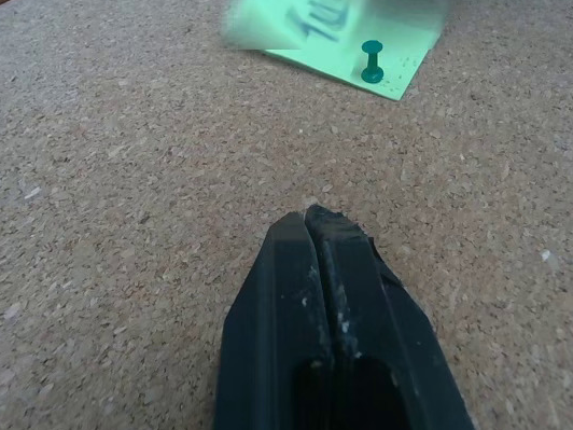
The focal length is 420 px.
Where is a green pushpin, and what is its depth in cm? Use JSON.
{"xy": [372, 75], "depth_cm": 14.7}
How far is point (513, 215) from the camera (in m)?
0.110
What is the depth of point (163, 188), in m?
0.119
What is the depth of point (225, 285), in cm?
9.9
